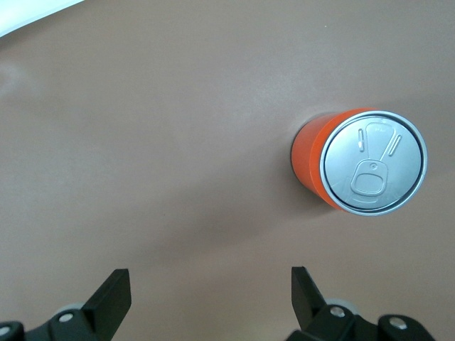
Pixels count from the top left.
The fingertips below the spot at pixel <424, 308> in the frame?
no
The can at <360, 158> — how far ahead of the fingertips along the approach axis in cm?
26.6
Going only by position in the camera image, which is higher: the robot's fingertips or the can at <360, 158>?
the can at <360, 158>
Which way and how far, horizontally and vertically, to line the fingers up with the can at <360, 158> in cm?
right: 21.7, up: 5.0
